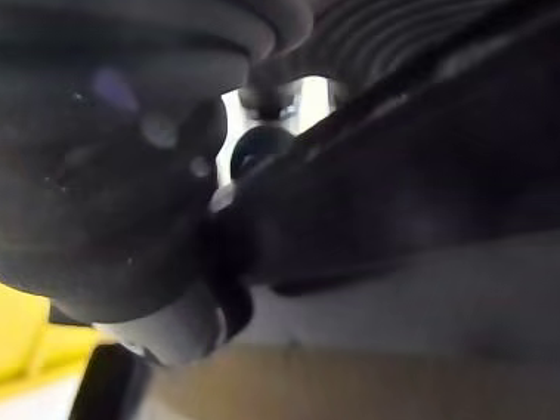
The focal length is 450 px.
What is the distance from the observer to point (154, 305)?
0.070 m

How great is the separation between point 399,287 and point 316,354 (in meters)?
0.023

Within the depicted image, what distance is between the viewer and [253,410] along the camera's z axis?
0.097 meters

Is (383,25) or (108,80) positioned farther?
(383,25)

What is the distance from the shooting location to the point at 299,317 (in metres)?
0.083

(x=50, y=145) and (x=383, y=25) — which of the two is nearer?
(x=50, y=145)

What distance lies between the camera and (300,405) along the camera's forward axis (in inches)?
3.27

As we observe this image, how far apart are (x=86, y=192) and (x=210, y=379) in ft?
0.253

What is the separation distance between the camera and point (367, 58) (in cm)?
7.4

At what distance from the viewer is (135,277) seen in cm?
6.5

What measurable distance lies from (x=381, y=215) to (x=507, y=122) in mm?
19

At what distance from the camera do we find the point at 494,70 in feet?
0.163

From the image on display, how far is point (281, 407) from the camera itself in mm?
88

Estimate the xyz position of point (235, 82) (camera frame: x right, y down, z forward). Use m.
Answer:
(-0.005, -0.015, 0.056)

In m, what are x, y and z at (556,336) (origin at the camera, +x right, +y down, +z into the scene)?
(0.034, 0.016, 0.053)

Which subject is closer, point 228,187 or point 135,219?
point 135,219

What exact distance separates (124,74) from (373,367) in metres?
0.055

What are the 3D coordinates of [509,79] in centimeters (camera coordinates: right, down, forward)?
(2.5, -1.4, 5.0)

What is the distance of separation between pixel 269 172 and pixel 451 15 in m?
0.034

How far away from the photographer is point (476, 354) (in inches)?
2.31

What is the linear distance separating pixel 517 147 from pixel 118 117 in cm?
4.5
